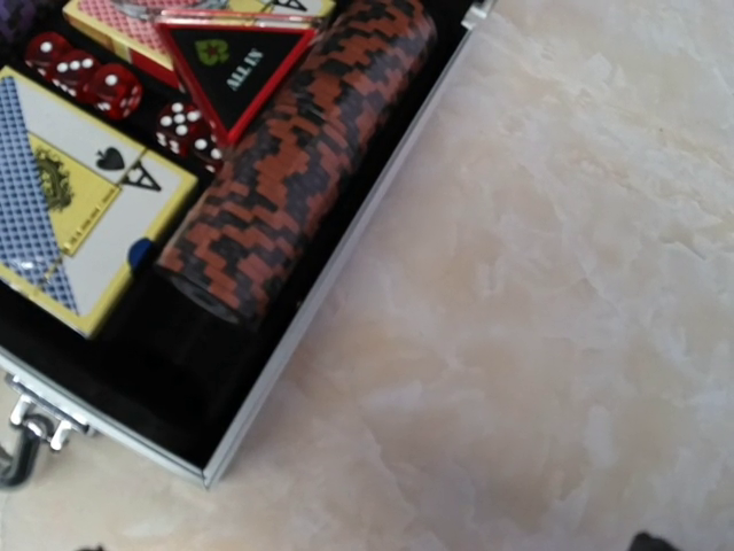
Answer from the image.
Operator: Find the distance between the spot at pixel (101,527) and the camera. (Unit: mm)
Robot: approximately 180 millimetres
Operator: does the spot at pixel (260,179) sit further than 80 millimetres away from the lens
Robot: yes
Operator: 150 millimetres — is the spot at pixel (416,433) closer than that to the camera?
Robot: no
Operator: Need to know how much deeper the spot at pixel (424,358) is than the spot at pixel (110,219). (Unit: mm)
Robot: approximately 35 millimetres
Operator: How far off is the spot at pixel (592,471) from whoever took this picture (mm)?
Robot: approximately 220 millimetres
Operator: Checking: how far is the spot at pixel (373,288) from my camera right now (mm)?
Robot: approximately 224 millimetres
